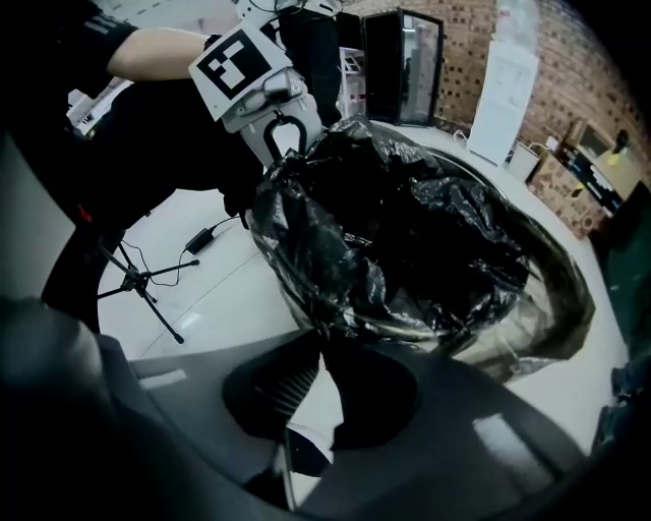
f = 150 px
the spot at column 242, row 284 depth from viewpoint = 44.0 cm
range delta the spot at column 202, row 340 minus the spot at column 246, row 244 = -17.0 cm
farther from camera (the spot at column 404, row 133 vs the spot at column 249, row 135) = the spot at column 404, row 133
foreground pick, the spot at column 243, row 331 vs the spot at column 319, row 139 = the spot at column 319, row 139
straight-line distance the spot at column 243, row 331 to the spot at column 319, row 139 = 45.6 cm
